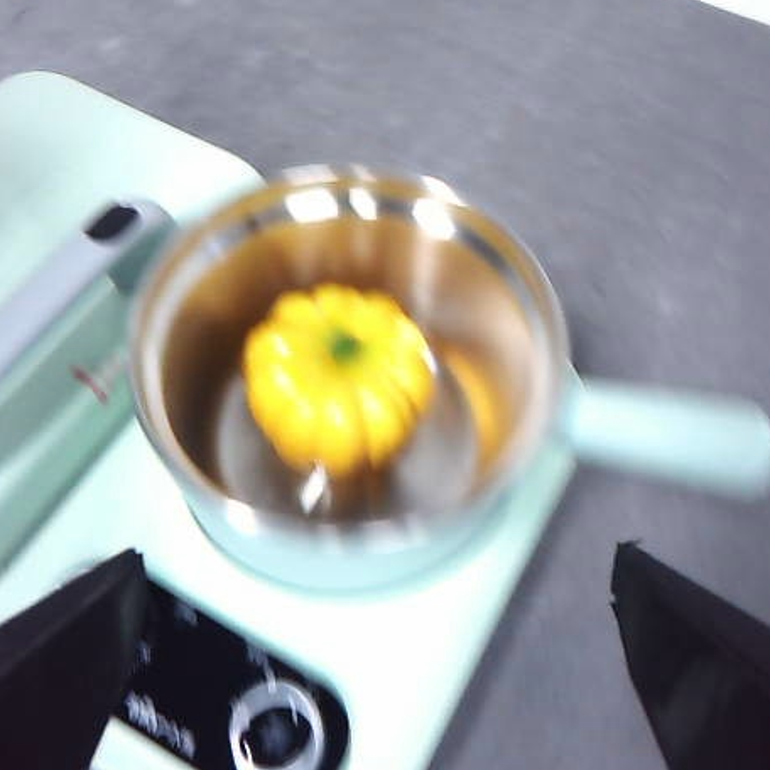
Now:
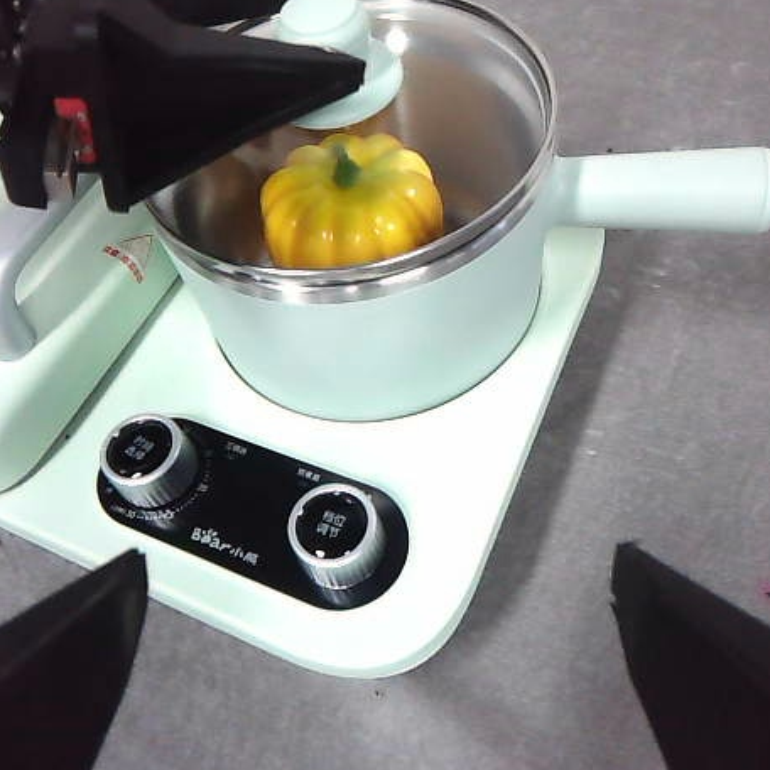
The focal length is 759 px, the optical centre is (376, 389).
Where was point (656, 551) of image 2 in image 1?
[580, 747]
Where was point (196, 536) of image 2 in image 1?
[132, 704]
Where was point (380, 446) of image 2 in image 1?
[333, 631]
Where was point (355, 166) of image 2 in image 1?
[350, 338]
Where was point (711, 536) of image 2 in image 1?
[634, 738]
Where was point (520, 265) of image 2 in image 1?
[502, 493]
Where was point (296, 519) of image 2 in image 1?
[239, 723]
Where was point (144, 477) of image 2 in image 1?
hidden
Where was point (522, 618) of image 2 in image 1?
out of view
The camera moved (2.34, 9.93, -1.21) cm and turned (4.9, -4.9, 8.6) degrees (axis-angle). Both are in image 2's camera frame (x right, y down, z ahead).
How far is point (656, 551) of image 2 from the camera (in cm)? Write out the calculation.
In image 1: (580, 747)
Lens distortion: small
Corrected for the turn = (580, 747) rotated by (-4.9, 4.9, -8.6) degrees = (723, 800)
Disparity in y = 800 - 551 = 249 px
Pixels from centre = 800 - 389 = 411 px
Depth = (focal length · move down - pixels from centre · move ahead) / disparity = (759 · 9.93 - 411 · (-1.21)) / 249 = (7536.87 - (-497.31)) / 249 = 8034.18 / 249 = 32.3 cm
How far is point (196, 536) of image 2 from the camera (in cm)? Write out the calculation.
In image 1: (132, 704)
Lens distortion: small
Corrected for the turn = (132, 704) rotated by (-4.9, 4.9, -8.6) degrees = (248, 805)
Disparity in y = 805 - 536 = 269 px
Pixels from centre = 805 - 389 = 416 px
Depth = (focal length · move down - pixels from centre · move ahead) / disparity = (759 · 9.93 - 416 · (-1.21)) / 269 = (7536.87 - (-503.36)) / 269 = 8040.23 / 269 = 29.9 cm
